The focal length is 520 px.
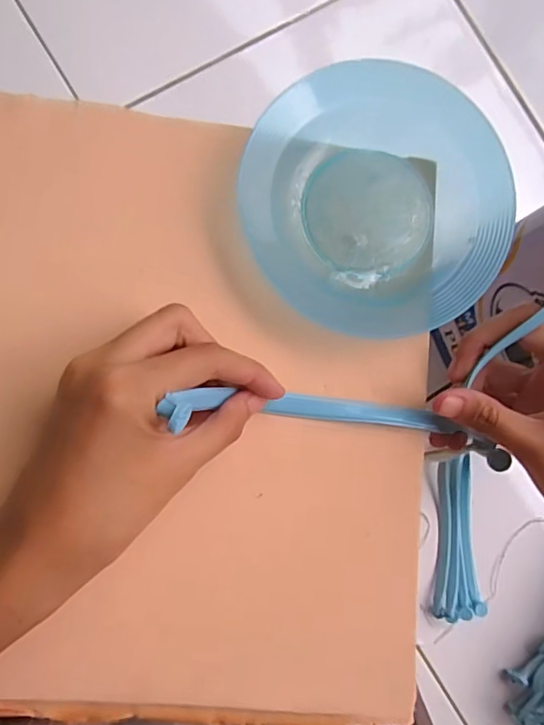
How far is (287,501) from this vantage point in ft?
0.834

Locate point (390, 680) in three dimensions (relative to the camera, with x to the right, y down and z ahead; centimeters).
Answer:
(5.5, 14.9, 24.4)

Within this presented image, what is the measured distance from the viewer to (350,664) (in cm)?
24.3

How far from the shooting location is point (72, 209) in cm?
25.9

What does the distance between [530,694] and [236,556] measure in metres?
0.400

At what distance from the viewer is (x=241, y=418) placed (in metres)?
0.235

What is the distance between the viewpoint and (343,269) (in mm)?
263

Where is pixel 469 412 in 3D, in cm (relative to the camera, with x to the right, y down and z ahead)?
(9.1, 2.3, 24.2)

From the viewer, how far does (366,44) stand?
555mm

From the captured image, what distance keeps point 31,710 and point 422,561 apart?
37.3 cm

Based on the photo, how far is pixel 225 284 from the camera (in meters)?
0.259

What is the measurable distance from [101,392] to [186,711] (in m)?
0.162

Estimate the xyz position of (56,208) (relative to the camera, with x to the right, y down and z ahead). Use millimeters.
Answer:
(-106, -76, 258)

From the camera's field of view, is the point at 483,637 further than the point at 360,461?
Yes

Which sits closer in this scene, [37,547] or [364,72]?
[37,547]

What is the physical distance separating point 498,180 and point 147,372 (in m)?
0.189

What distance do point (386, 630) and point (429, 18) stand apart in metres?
0.577

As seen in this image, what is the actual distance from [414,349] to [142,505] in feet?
0.485

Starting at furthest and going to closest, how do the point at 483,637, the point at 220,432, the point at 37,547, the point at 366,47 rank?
1. the point at 366,47
2. the point at 483,637
3. the point at 220,432
4. the point at 37,547

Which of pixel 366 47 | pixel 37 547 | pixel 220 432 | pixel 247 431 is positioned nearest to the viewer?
pixel 37 547

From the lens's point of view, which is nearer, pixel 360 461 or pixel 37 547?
pixel 37 547

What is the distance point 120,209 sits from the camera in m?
0.262

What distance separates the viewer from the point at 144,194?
26.1cm
